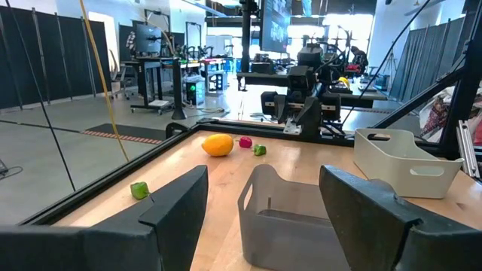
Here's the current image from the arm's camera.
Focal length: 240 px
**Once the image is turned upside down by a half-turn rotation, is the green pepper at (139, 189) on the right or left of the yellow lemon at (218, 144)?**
right

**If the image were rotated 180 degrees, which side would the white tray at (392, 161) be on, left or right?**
left

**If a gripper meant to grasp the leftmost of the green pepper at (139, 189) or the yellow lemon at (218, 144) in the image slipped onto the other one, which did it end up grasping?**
the yellow lemon

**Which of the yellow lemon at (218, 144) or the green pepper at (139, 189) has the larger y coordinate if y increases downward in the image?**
the green pepper

